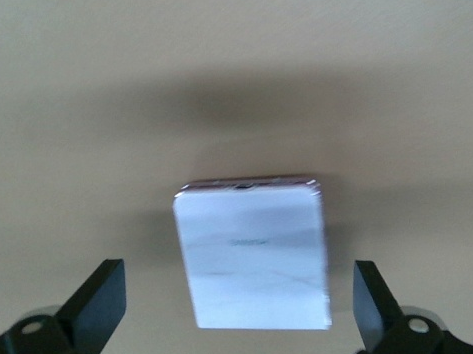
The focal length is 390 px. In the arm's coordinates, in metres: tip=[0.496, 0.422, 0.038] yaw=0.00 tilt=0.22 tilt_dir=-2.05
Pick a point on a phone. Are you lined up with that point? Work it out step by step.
Phone: at (253, 254)
Going straight down, the gripper lands at: (246, 244)
Error right in the image ≈ 0.003 m
Error up in the image ≈ -0.005 m
Image right, in the arm's axes = (cos(yaw), sin(yaw)) = (cos(0.00), sin(0.00)) = (1.000, 0.000)
Image up, in the arm's axes = (-sin(yaw), cos(yaw)) = (0.000, 1.000)
Move = error right × image right + error up × image up = 0.003 × (1.000, 0.000) + (-0.005) × (0.000, 1.000) = (0.003, -0.005) m
New position = tip + move = (0.496, 0.422) + (0.003, -0.005) = (0.499, 0.417) m
Length of the move = √(0.003² + (-0.005)²) = 0.006 m
Lined up (within 0.02 m)? 0.006 < 0.02, so yes
